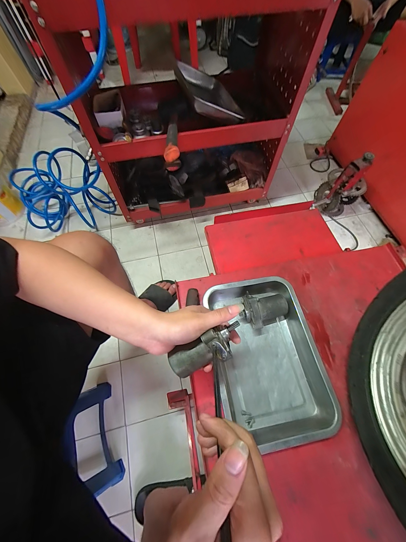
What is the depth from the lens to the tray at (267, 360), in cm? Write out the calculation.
Edge pixels: (248, 280), (289, 448)
Actual size across the line of sight ≈ 36.7 cm
Size in the image = √((289 − 248)² + (448 − 280)²) = 173 px
Focal length ≈ 210 px
Depth = focal length × actual size / size in the image = 210 × 36.7 / 173 = 44.5 cm
